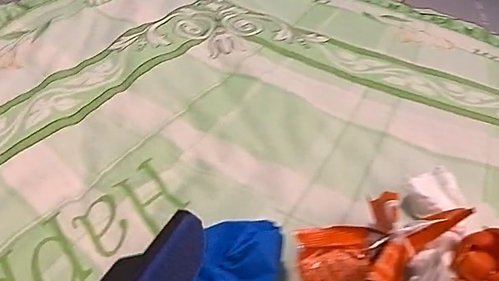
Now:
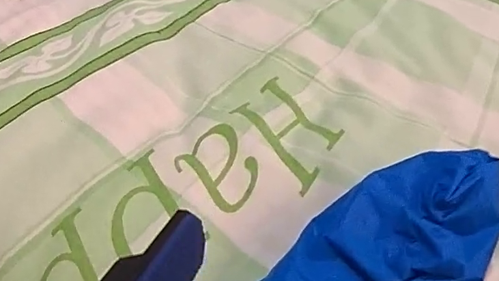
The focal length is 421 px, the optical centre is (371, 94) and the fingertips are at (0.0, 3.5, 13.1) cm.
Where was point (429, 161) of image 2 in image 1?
[228, 228]
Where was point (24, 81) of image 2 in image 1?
out of view
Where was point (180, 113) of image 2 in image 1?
[80, 185]
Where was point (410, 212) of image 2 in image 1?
[208, 261]
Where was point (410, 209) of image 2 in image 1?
[210, 259]
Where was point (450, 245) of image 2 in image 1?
out of view
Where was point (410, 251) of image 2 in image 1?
out of view
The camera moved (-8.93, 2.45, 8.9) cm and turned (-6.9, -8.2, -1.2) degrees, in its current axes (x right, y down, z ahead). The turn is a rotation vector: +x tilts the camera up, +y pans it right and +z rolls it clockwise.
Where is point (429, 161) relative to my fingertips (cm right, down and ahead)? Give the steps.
Same point in image 1: (228, 228)
Lens distortion: too large to triangulate
Estimated depth ≈ 19.9 cm
Right of the camera = (x − centre x) × depth / focal length = (429 − 371) × 19.9 / 421 = 2.7 cm
Down from the camera = (y − centre y) × depth / focal length = (161 − 94) × 19.9 / 421 = 3.2 cm
Offset = (right, down, depth) − fingertips = (2.7, 3.2, 19.9) − (0.0, 3.5, 13.1) = (2.7, -0.3, 6.8) cm
Between the fingers? no
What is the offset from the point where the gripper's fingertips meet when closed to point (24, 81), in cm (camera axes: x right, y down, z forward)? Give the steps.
Same point in image 1: out of view, so can't triangulate
Estimated depth ≈ 22.5 cm
Right of the camera ≈ -24.9 cm
Down from the camera ≈ -1.0 cm
Offset = (right, down, depth) − fingertips = (-24.9, -1.0, 22.5) − (0.0, 3.5, 13.1) = (-24.9, -4.5, 9.4) cm
Between the fingers? no
